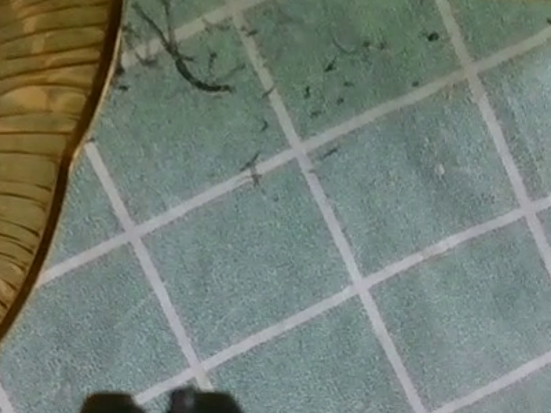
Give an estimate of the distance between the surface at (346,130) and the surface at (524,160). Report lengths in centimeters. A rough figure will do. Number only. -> 5
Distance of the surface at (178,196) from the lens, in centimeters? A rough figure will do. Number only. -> 31
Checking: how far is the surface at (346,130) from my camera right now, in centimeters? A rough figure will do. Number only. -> 32
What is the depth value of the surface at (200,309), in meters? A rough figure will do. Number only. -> 0.32
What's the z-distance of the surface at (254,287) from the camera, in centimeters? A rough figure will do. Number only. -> 32
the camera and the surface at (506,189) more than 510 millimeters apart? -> no
